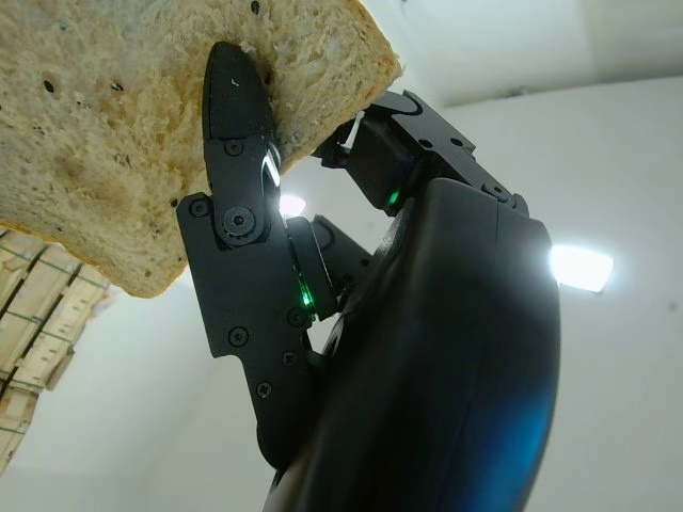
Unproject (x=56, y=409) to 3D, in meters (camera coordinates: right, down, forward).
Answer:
(-2.251, 1.277, 2.563)

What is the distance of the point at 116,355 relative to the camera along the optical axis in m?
2.712

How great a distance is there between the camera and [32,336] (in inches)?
103.56

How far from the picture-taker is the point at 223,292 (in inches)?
2.97

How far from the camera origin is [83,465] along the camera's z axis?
8.706 ft

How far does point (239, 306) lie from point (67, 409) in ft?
11.662

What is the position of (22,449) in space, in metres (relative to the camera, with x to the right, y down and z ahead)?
(-2.481, 1.582, 2.468)

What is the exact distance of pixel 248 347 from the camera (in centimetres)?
7.4

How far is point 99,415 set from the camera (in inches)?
105.80

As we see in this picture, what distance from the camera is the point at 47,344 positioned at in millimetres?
2655

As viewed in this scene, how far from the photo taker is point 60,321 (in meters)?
2.678

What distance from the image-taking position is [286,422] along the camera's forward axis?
0.072 meters

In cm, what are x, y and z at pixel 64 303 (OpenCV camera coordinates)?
(-226.0, 43.2, 268.5)
